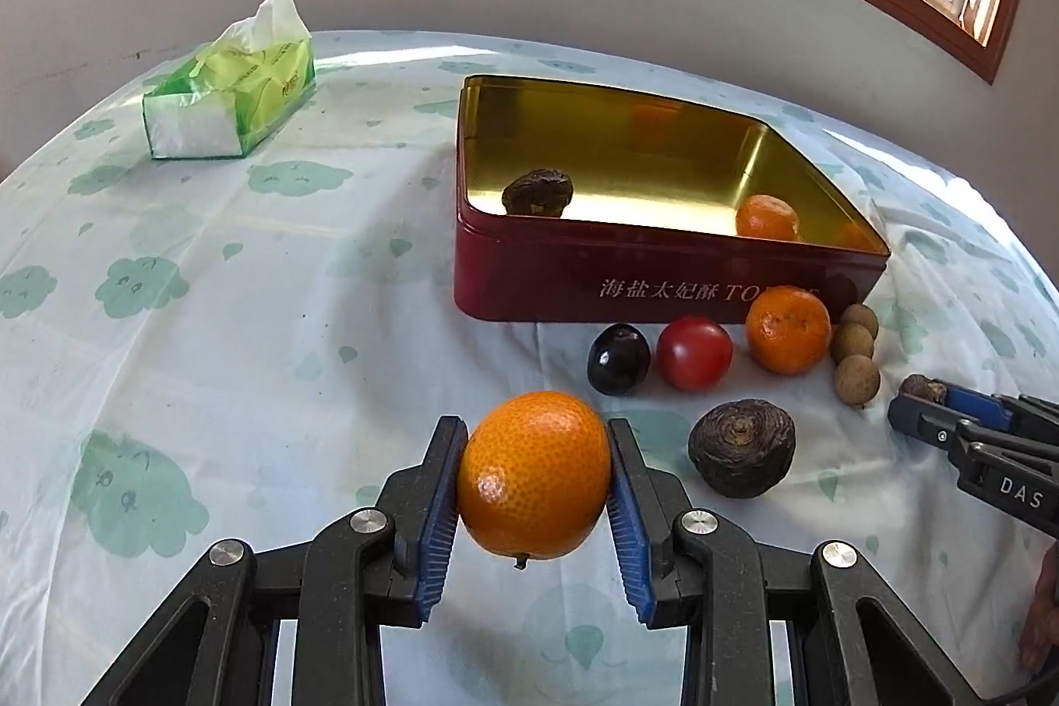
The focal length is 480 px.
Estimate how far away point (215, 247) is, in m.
0.209
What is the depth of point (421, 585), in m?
0.069
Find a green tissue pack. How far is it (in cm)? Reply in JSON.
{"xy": [245, 82], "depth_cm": 25.9}
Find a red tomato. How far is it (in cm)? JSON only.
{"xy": [695, 349], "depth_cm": 17.6}
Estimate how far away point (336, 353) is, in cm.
17.6
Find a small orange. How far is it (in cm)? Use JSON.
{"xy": [535, 465], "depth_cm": 9.3}
